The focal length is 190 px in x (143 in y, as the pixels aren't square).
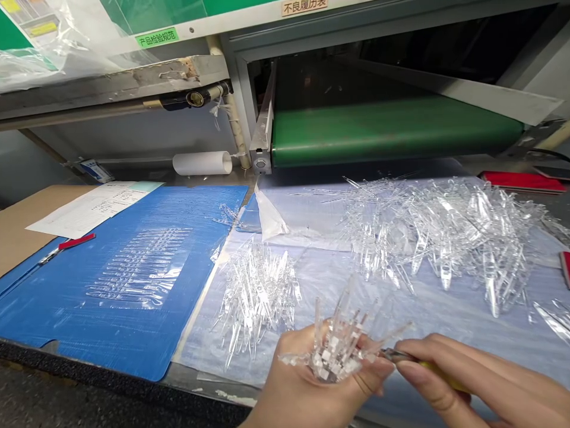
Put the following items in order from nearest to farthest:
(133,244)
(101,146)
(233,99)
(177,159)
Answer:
(133,244), (233,99), (177,159), (101,146)

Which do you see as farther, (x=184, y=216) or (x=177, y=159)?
(x=177, y=159)

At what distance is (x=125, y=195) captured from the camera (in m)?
0.500

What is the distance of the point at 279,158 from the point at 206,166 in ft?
0.825

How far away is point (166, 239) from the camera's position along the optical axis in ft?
1.186

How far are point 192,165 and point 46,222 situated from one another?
1.462ft

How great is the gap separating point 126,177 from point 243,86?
545 millimetres

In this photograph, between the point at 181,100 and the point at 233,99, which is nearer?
the point at 181,100

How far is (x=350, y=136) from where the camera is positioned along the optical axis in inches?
15.75

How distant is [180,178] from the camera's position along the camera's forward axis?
1.776 ft

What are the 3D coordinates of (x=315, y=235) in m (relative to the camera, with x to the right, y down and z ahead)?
(0.053, 0.052, 0.354)

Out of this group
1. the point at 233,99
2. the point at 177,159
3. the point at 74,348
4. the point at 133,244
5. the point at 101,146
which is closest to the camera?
the point at 74,348

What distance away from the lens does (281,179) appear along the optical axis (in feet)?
1.741

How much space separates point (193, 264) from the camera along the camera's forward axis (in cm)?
31.7

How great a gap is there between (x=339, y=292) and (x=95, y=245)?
19.99 inches

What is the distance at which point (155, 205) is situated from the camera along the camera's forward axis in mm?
461

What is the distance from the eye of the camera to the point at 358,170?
21.50 inches

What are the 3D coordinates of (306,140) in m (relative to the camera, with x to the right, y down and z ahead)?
(0.041, -0.198, 0.399)

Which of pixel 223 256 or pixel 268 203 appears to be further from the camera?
pixel 268 203

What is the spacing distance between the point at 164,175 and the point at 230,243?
0.444 metres

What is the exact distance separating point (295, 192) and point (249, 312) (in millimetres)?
347

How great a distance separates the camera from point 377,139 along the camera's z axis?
389mm

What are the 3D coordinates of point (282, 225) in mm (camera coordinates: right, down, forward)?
(-8, 31, 366)
